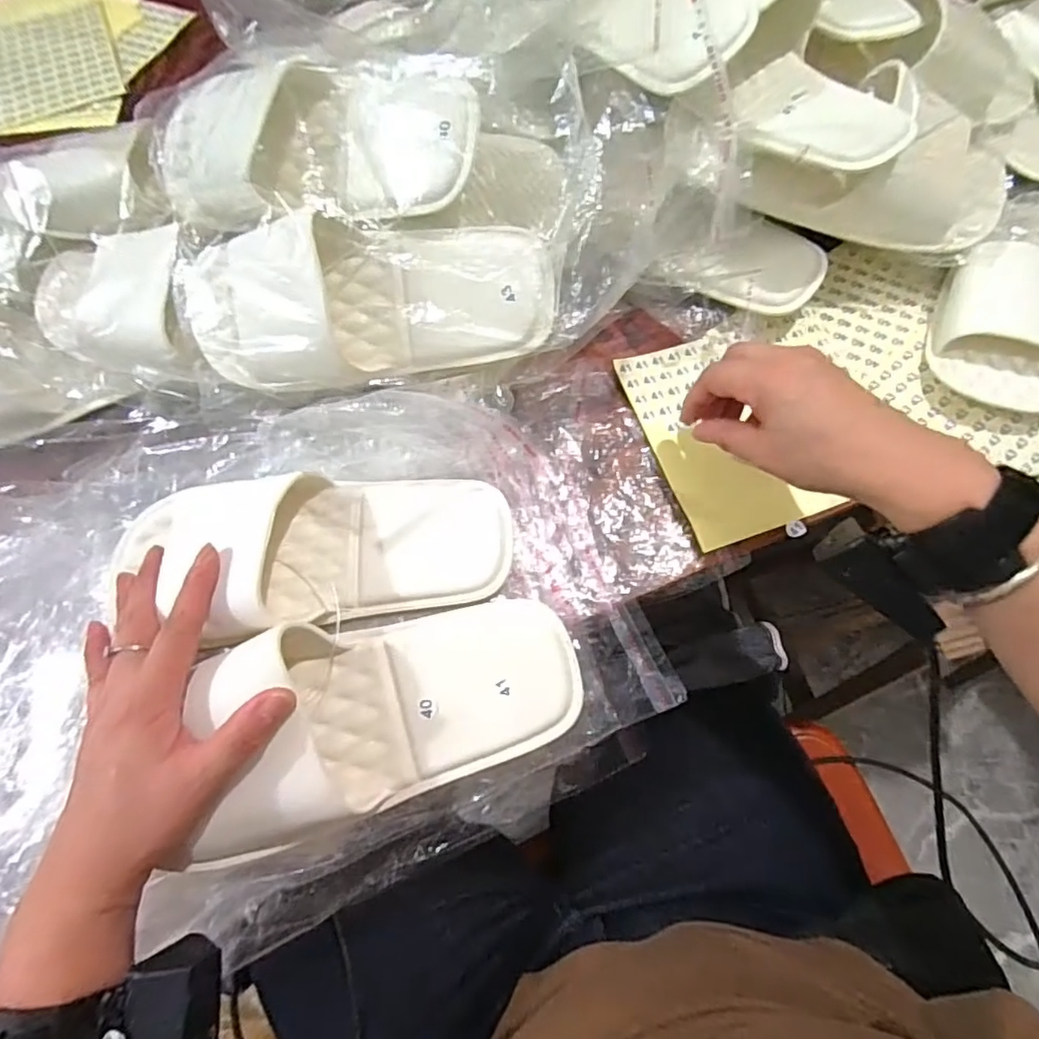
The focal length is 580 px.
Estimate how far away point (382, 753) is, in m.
0.303
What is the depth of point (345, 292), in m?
0.334
